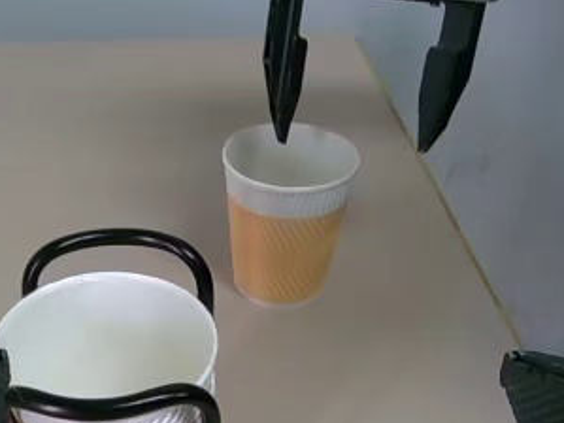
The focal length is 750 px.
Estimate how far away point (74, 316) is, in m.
0.26
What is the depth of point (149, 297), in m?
0.26
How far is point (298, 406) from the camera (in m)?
0.36
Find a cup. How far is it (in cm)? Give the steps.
Position in the image: (276, 219)
Opposite edges: (229, 215), (342, 215)
Span in pixels = 342 - 229 = 113 px
Actual span ~ 5.8 cm
Depth = focal length * actual span / span in pixels = 750 * 5.8 / 113 = 38.5 cm
